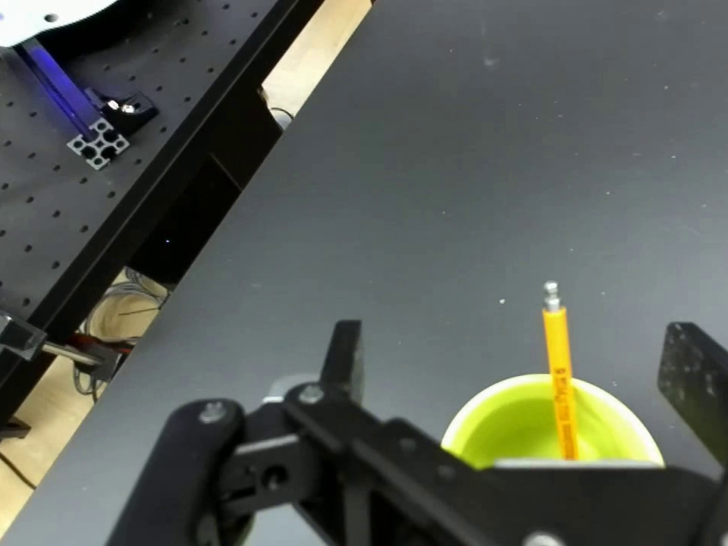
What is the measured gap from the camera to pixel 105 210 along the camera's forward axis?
408mm

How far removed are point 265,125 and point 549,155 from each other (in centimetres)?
30.0

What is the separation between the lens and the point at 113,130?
0.414 m

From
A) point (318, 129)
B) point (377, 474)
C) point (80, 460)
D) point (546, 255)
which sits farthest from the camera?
point (318, 129)

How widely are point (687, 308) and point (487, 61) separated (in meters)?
0.233

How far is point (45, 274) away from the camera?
1.303 ft

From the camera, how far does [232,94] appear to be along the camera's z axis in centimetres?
45.2

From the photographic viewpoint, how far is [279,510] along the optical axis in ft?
1.060

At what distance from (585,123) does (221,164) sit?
0.353 meters

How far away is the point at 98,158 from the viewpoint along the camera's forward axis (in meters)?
0.421

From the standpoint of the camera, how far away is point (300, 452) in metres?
0.114

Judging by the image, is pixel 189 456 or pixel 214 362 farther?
pixel 214 362

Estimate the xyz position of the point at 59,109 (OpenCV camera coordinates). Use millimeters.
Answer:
(-217, -117, 421)

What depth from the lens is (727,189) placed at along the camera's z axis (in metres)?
0.333

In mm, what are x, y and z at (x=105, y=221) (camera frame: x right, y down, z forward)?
(-179, -36, 405)

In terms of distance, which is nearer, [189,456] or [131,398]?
[189,456]

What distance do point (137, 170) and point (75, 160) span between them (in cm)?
5.8

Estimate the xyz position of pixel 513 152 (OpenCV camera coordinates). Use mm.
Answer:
(105, -84, 381)

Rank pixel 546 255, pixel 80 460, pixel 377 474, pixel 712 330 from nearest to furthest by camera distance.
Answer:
pixel 377 474 → pixel 712 330 → pixel 546 255 → pixel 80 460

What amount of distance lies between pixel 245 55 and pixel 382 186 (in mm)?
162

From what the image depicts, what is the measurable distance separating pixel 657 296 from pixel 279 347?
0.774 feet

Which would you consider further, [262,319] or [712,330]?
[262,319]

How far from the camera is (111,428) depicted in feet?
1.221
